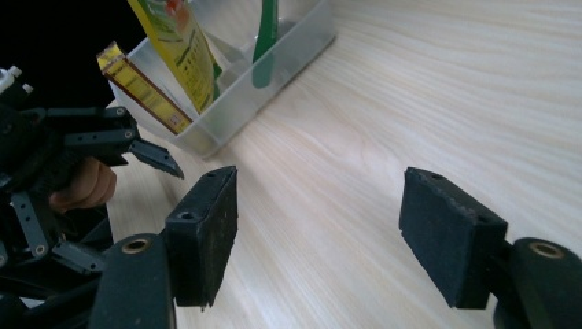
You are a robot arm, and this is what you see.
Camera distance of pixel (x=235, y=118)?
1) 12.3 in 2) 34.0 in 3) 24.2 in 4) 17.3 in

1

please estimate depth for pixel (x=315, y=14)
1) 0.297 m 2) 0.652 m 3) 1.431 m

1

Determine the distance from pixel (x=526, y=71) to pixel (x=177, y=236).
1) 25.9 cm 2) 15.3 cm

1

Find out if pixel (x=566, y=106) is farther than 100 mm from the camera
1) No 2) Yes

2

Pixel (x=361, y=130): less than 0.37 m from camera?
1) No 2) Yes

2

